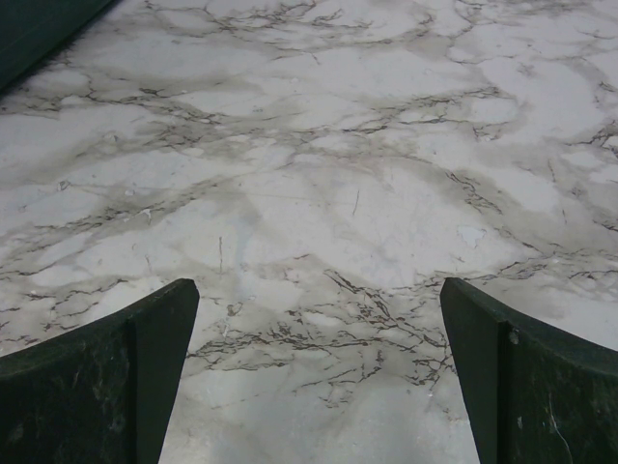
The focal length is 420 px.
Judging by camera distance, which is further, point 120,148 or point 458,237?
point 120,148

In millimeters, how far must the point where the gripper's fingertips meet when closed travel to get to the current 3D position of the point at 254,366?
71

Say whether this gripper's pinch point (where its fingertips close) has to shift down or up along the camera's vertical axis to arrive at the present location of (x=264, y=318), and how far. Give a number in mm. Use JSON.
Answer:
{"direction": "down", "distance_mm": 24}

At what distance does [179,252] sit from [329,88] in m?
0.162

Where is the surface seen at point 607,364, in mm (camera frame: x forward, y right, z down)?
(68, 51, 23)

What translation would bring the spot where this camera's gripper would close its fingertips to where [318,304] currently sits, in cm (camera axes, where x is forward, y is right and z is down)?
(6.4, 0.2, 1.8)

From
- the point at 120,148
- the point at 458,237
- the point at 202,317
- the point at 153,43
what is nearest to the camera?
the point at 202,317

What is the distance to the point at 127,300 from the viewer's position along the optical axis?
217mm

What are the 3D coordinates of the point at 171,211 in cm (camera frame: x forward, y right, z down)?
(24.8, -7.9, -1.2)

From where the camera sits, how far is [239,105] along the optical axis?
297 millimetres

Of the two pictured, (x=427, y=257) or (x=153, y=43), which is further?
(x=153, y=43)

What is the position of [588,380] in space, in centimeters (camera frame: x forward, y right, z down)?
(6.1, 4.3, 2.3)

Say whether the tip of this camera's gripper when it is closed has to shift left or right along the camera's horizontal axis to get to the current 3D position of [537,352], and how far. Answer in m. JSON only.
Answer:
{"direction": "right", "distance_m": 0.042}

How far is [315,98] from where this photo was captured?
0.985 feet

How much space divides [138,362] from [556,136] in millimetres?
290

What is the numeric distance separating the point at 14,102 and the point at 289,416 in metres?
0.284

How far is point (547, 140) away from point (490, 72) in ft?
0.250

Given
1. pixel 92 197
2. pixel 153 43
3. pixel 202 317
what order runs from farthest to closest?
pixel 153 43 → pixel 92 197 → pixel 202 317

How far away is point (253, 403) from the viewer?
188mm

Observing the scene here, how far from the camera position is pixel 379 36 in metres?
0.341

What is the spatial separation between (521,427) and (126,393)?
90 mm

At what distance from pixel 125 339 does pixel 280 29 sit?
0.313 m

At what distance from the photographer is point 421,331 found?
0.670 ft

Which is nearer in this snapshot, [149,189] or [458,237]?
[458,237]

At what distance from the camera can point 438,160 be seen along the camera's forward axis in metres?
0.266

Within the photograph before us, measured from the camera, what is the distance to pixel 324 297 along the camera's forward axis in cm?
21.6

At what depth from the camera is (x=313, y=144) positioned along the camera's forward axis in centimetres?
27.5
